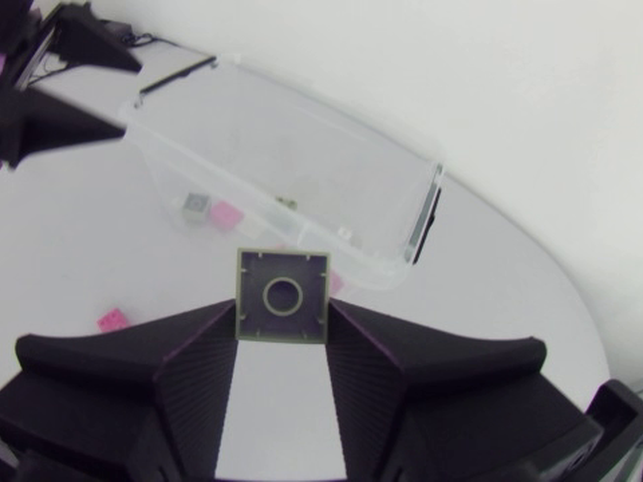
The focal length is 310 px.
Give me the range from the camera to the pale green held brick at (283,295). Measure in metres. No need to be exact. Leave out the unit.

0.10

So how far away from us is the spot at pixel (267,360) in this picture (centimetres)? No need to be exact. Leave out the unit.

30

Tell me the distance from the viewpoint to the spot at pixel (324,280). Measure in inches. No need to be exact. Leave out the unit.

4

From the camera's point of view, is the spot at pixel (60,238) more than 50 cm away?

no

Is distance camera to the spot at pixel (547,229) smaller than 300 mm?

no

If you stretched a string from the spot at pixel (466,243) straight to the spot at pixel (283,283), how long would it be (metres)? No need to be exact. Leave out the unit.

0.45

